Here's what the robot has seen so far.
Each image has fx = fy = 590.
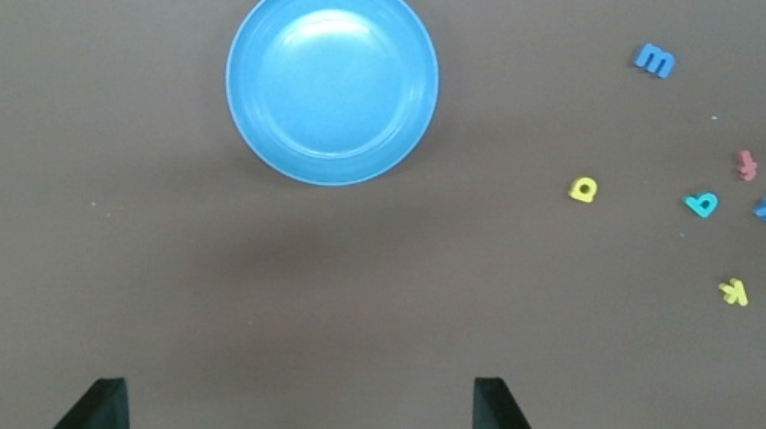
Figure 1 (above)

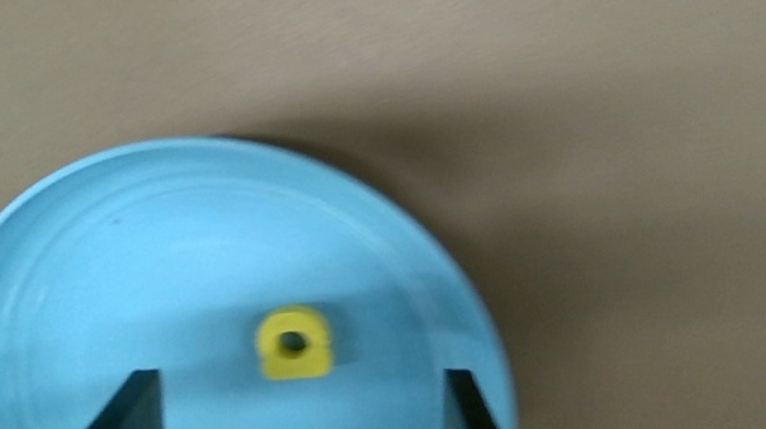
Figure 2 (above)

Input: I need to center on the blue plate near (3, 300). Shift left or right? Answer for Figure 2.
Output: left
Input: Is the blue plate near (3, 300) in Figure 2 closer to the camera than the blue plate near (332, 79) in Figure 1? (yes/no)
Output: yes
